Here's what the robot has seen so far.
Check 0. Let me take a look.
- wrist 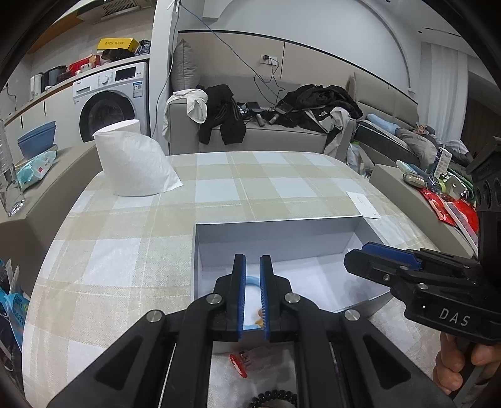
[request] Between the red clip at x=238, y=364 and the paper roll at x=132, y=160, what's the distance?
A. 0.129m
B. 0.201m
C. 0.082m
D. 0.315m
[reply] D. 0.315m
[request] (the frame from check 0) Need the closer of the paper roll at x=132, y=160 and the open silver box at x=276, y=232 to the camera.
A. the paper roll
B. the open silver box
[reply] B. the open silver box
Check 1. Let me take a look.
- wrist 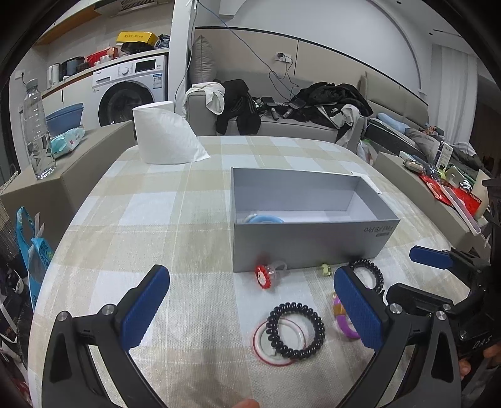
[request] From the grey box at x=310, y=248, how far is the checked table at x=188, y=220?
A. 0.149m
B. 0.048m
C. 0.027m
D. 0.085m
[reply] A. 0.149m
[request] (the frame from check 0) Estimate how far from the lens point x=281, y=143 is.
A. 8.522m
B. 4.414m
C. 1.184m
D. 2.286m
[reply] C. 1.184m
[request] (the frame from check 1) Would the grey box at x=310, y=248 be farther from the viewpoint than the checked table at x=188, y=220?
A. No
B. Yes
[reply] A. No
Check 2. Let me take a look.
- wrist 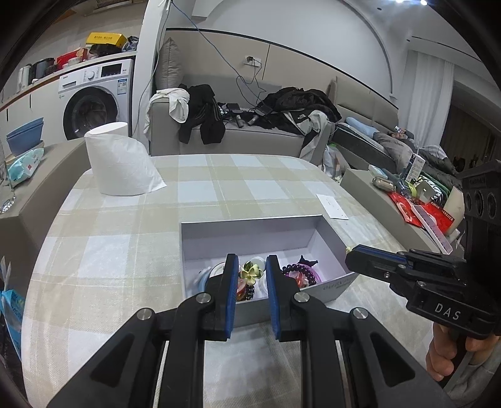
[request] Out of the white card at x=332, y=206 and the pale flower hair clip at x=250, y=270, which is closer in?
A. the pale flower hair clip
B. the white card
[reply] A. the pale flower hair clip
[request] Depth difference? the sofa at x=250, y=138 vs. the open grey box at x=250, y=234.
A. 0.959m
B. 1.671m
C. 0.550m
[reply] A. 0.959m
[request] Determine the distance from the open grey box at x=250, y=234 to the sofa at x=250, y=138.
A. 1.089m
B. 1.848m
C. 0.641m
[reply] A. 1.089m
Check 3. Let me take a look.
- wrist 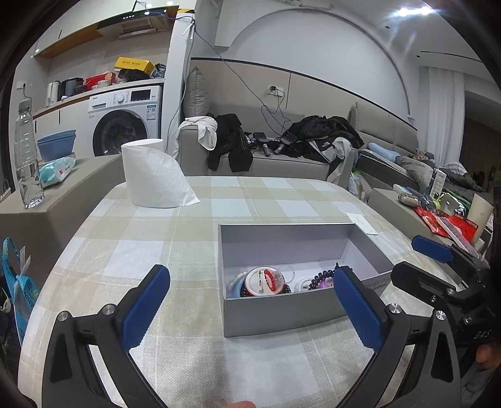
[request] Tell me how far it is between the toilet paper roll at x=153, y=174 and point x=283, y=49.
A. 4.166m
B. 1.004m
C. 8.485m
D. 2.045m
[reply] D. 2.045m
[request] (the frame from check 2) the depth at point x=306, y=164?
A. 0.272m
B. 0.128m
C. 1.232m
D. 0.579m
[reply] D. 0.579m
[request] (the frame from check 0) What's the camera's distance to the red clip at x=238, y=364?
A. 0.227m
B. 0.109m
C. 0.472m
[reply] B. 0.109m
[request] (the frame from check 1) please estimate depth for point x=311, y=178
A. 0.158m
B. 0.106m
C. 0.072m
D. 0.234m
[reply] D. 0.234m
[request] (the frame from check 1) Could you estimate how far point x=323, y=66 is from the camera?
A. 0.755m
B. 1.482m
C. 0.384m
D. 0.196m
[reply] B. 1.482m
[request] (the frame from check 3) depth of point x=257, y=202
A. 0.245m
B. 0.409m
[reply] B. 0.409m
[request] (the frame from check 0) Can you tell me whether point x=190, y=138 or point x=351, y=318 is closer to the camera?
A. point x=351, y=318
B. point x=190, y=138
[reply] A. point x=351, y=318
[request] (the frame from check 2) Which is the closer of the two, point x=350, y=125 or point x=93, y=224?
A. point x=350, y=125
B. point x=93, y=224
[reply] B. point x=93, y=224
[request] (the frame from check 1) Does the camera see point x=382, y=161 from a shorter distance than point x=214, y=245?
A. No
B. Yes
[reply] A. No
